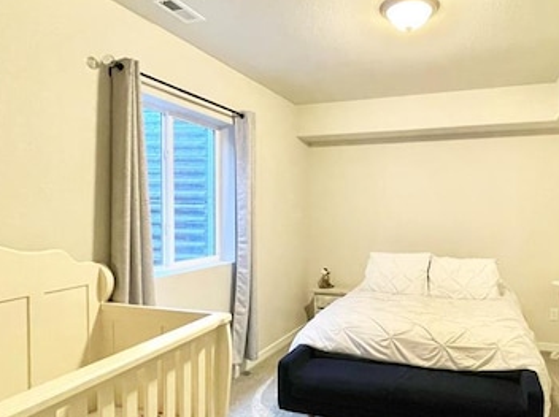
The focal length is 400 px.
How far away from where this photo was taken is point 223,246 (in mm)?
3455

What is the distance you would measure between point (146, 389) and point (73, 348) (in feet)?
2.40

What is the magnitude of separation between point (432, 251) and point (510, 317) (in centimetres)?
150

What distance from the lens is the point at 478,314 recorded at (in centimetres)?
254

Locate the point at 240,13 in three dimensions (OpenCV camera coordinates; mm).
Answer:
(-188, -1090, 2363)

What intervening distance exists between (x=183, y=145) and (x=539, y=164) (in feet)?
10.5

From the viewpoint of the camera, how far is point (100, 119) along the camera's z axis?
2281 millimetres

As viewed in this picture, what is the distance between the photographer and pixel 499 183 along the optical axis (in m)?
3.65

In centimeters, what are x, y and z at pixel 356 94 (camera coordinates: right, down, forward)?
(76, -107, 375)

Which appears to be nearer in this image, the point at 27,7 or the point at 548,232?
the point at 27,7

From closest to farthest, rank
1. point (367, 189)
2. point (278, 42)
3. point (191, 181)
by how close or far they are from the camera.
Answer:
point (278, 42)
point (191, 181)
point (367, 189)

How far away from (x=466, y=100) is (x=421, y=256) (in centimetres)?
149

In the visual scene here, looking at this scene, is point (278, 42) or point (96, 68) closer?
point (96, 68)

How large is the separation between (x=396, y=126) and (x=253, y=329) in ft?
7.44

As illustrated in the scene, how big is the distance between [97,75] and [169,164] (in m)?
0.82

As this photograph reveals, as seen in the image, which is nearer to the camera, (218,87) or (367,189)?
(218,87)

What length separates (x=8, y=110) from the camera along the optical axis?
1.91 m

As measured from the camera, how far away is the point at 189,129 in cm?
323

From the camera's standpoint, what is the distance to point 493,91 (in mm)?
3359

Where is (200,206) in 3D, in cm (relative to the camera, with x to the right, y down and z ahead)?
(-58, 0, 334)

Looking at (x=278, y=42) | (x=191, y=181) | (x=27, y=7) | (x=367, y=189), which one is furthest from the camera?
(x=367, y=189)

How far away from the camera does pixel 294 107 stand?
4.18 metres

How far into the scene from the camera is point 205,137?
11.2 feet
